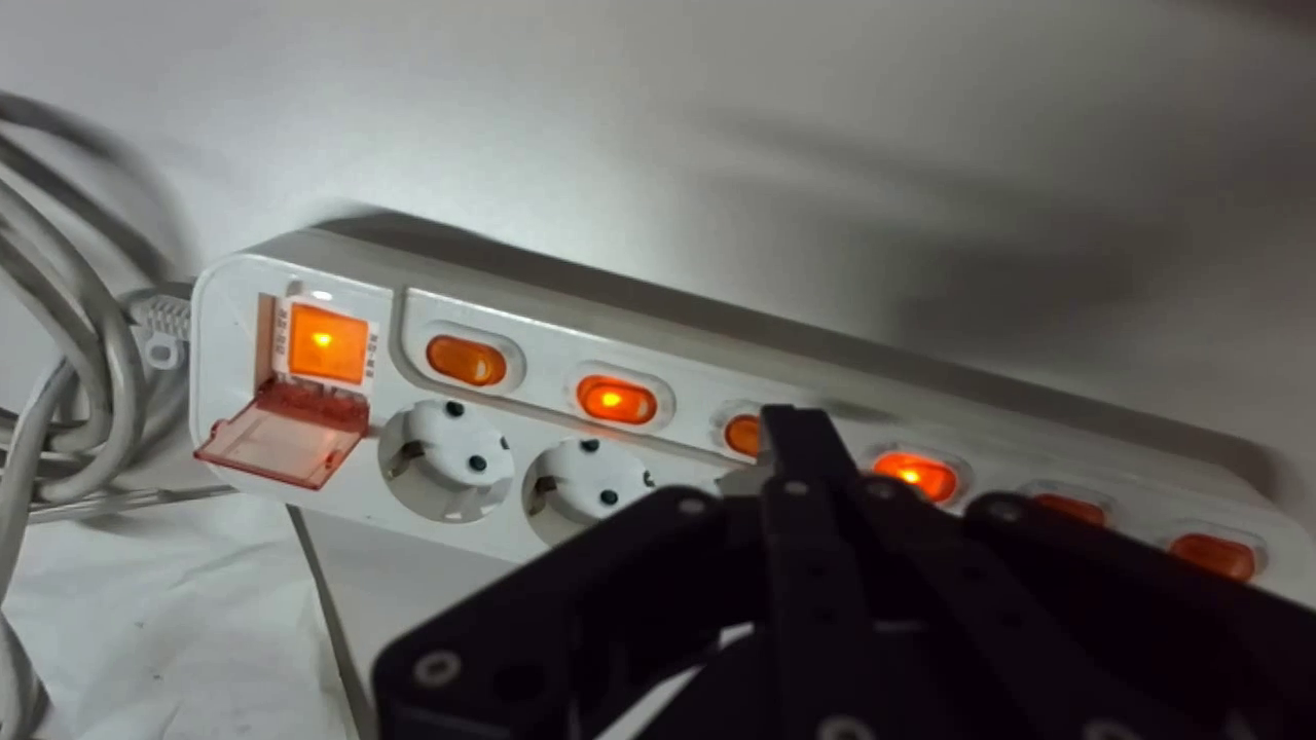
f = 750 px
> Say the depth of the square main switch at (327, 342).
From where the picture was taken, the square main switch at (327, 342) is about 209 millimeters away.
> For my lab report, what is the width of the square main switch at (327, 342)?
The width of the square main switch at (327, 342) is 22 millimeters.
